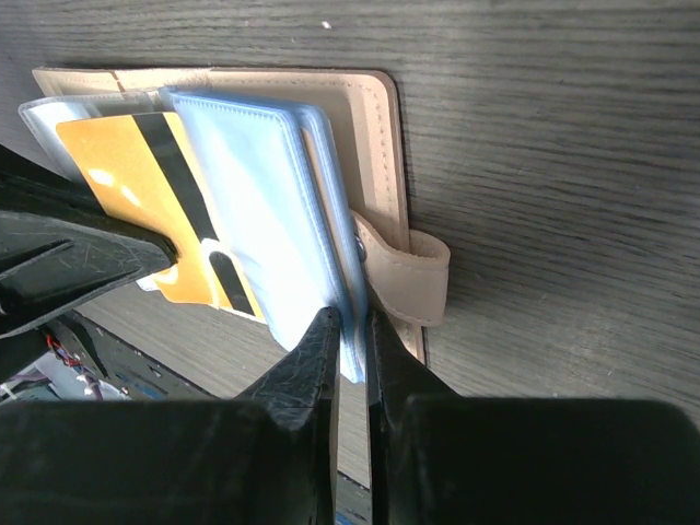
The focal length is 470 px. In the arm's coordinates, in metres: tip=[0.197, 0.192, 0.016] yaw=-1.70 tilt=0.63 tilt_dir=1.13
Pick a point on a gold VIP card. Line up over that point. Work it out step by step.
Gold VIP card: at (131, 153)
Spot straight below the gripper: (370, 302)
Offset right in the picture ≈ -0.082 m
Offset up in the picture ≈ 0.037 m
Picture right, in the arm's axes = (cos(yaw), sin(yaw)) = (cos(-1.70), sin(-1.70)) = (-0.129, -0.992)
Picture up, in the arm's axes = (-sin(yaw), cos(yaw)) = (0.992, -0.129)
Move = offset right * picture right + offset up * picture up = -0.082 * (-0.129, -0.992) + 0.037 * (0.992, -0.129) = (0.047, 0.077) m
New position = tip + move = (0.197, 0.192) + (0.047, 0.077) = (0.244, 0.269) m
Length of the move = sqrt(0.047^2 + 0.077^2) = 0.090 m
Lined up before moving (within 0.02 m)? 0.090 >= 0.02, so no
